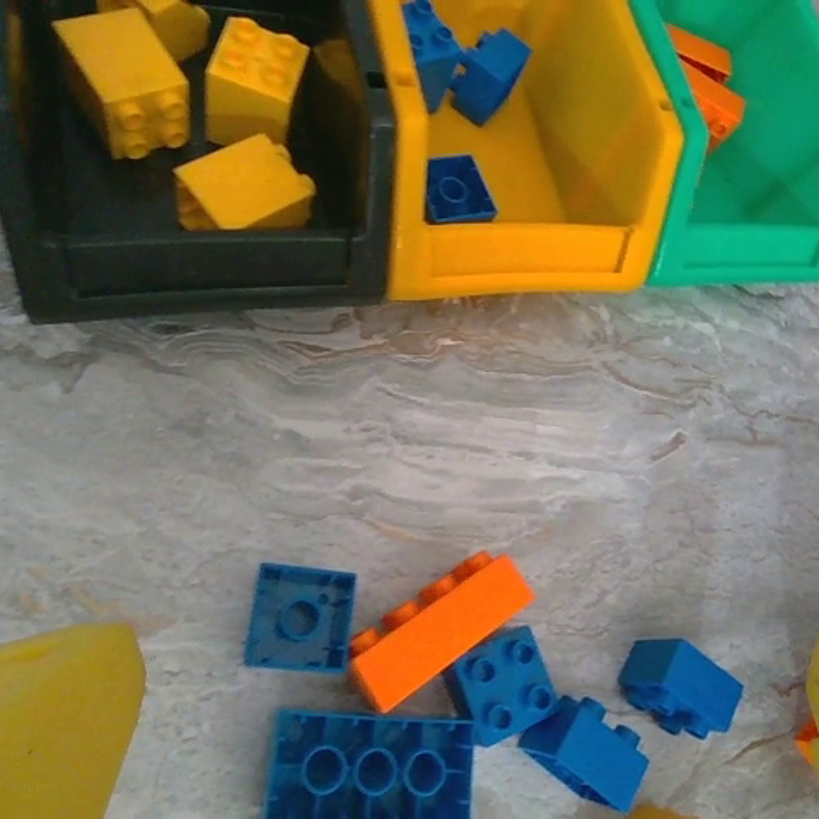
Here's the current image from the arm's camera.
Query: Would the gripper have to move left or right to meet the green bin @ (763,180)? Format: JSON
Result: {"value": "right"}
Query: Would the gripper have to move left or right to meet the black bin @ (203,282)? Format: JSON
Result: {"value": "left"}
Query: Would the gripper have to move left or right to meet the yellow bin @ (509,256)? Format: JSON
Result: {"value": "right"}
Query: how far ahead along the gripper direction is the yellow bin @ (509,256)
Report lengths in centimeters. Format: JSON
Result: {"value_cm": 20.1}
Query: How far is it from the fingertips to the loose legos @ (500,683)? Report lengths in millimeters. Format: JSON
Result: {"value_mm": 150}
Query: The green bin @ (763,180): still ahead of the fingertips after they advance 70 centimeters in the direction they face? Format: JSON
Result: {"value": false}
